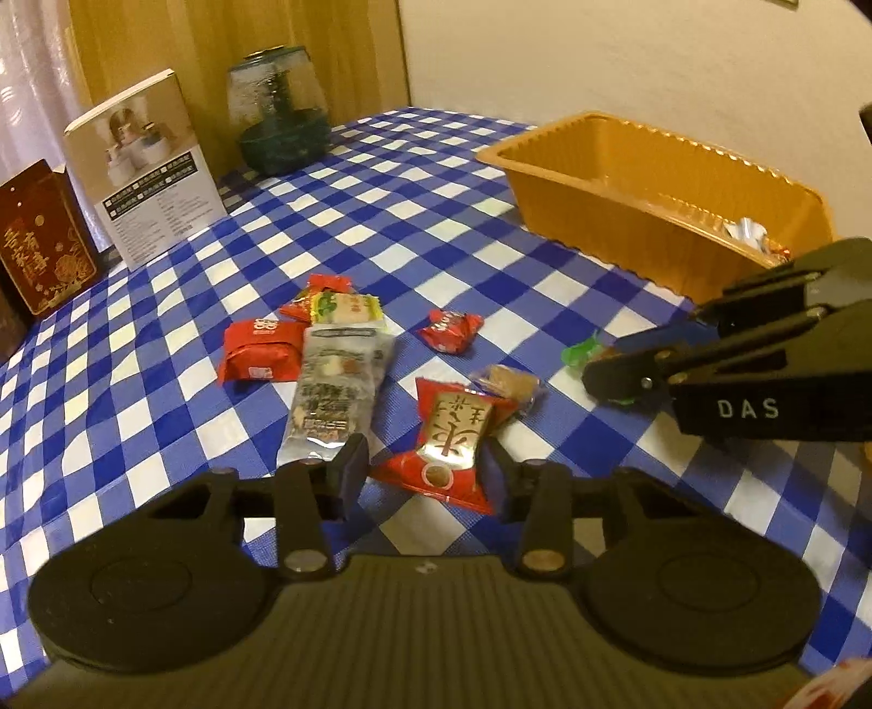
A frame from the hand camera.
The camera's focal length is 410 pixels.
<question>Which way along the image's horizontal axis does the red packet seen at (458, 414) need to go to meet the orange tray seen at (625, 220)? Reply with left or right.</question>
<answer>right</answer>
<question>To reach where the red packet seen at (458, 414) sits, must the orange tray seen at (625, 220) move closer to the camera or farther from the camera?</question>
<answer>closer</answer>
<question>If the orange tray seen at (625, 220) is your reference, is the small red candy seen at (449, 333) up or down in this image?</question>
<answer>down</answer>
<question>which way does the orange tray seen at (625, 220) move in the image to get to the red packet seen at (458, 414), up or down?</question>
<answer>down</answer>
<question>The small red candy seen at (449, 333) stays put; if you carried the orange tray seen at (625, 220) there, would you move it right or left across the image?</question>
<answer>left</answer>
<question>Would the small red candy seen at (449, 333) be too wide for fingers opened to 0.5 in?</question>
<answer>yes</answer>
